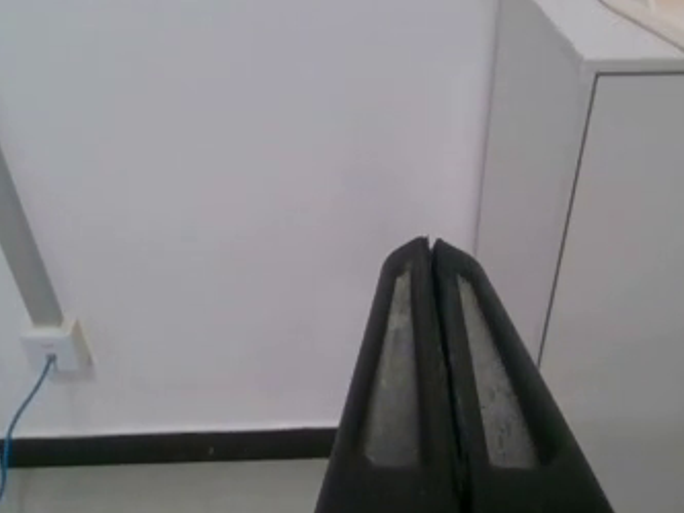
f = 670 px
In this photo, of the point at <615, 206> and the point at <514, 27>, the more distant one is the point at <514, 27>.
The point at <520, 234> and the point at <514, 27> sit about 185 millimeters from each other.
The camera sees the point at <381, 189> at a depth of 773 millimeters.
